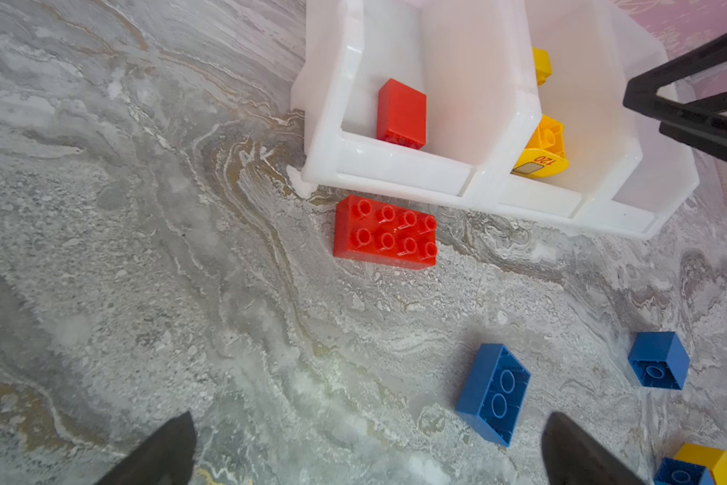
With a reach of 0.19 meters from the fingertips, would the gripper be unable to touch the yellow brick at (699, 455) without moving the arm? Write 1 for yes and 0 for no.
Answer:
1
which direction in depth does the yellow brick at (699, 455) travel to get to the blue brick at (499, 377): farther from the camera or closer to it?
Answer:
closer
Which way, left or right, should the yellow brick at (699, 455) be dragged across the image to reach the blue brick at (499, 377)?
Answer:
left
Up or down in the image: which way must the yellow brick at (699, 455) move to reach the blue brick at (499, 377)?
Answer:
up
